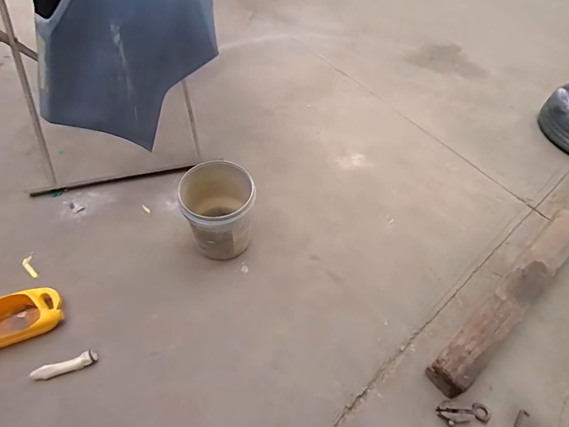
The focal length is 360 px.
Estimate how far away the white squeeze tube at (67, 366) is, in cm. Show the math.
Edges: (30, 378), (97, 355)
Real span ≈ 25.9 cm
Span in pixels = sqrt((97 - 30)^2 + (378 - 355)^2) = 71 px
Distance = focal length * real span / span in pixels = 360 * 25.9 / 71 = 131.3 cm
